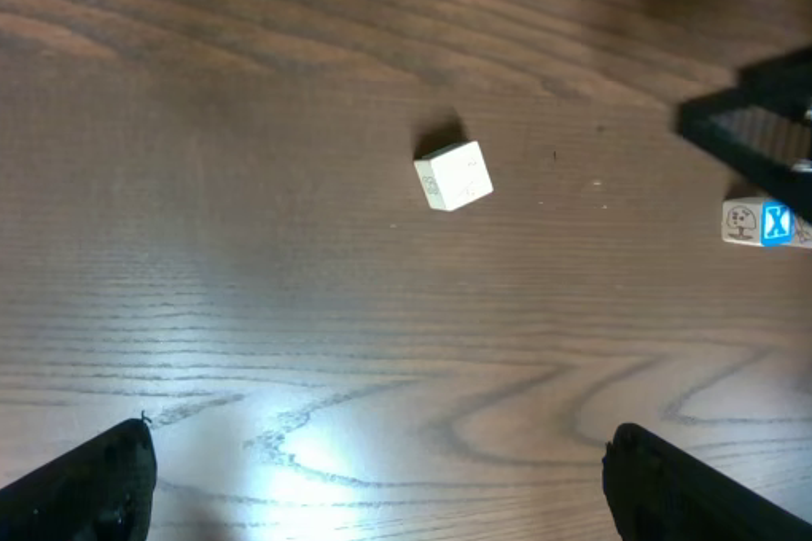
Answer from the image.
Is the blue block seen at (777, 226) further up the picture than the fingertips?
Yes.

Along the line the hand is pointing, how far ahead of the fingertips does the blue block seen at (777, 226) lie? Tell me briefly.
Approximately 0.260 meters.

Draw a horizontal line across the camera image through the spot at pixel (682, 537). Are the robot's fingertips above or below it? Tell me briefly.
The robot's fingertips appear above the spot at pixel (682, 537) in the camera image.

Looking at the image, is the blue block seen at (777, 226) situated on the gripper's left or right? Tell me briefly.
Hmm, right.

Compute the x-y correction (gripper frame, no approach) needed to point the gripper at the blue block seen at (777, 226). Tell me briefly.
Shift 0.274 meters right and 0.059 meters down.

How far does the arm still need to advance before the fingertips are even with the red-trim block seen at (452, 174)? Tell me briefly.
Looks like 0.205 meters.

